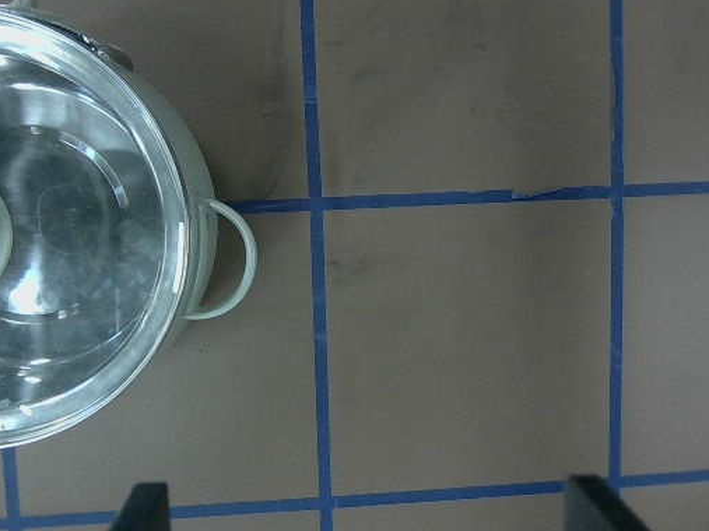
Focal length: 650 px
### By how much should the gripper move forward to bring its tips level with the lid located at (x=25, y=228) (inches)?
9.3 inches

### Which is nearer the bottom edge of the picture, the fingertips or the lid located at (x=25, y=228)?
the fingertips

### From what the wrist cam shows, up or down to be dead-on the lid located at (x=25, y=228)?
up

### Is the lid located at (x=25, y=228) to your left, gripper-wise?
yes

